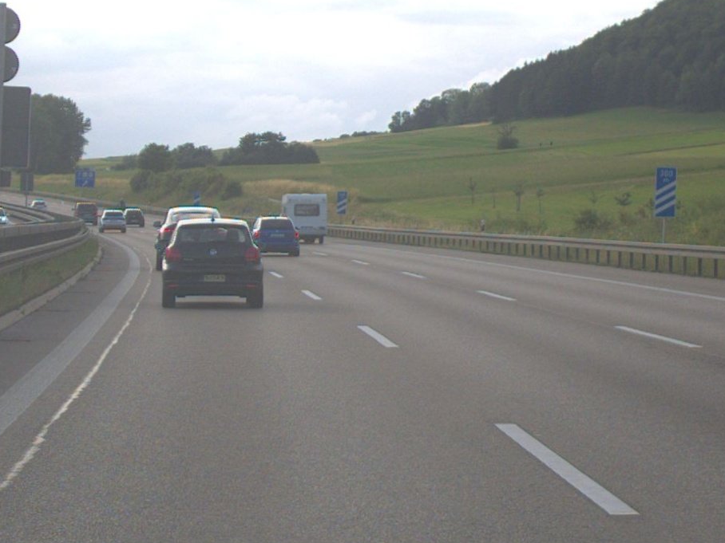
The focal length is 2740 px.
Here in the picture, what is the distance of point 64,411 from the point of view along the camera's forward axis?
21262 mm

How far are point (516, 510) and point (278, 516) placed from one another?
1263 millimetres

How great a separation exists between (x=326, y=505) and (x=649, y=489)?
2100 millimetres

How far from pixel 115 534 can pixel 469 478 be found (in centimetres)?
342

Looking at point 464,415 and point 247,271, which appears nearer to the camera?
point 464,415

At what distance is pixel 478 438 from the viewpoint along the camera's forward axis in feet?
62.1

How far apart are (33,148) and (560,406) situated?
33.1m

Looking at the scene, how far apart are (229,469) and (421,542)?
387 centimetres

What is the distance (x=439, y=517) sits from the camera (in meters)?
14.0

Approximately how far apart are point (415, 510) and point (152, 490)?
170cm

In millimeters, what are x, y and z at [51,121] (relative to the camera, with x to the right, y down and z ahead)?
(-6190, -2963, 54223)

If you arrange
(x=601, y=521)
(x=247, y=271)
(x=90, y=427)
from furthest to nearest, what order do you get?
(x=247, y=271)
(x=90, y=427)
(x=601, y=521)

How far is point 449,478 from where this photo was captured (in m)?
16.1

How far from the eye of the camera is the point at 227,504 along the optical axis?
48.0 ft

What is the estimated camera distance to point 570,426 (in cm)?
1989

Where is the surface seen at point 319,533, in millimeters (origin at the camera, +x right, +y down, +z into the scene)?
(-205, 1254, 13189)

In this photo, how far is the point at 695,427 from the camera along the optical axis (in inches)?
791

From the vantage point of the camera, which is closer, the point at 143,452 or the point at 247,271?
the point at 143,452

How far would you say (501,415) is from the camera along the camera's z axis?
69.0ft

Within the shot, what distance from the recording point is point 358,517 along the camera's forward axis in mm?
14065

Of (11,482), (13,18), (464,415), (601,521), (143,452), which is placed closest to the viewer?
(601,521)

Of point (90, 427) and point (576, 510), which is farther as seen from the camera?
point (90, 427)

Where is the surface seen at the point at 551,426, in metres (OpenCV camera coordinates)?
(1.37, 1.12, 19.94)
